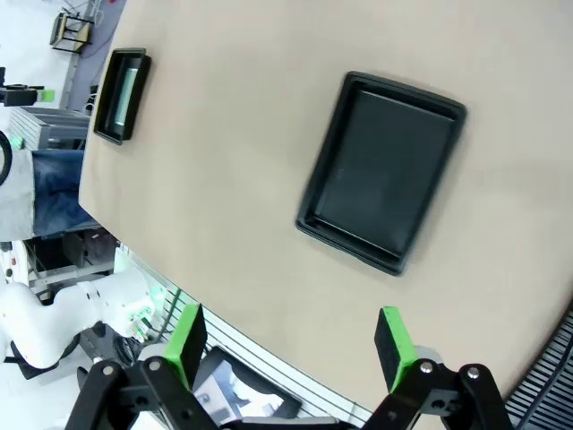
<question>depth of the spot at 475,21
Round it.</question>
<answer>0.27 m.</answer>
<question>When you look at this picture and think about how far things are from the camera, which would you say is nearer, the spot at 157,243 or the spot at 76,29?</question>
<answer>The spot at 157,243.</answer>
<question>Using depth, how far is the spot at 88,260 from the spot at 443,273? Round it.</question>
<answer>2.50 m.</answer>
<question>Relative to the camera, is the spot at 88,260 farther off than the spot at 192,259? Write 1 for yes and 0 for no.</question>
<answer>1</answer>
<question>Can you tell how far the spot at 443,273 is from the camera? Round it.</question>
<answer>0.33 m.</answer>
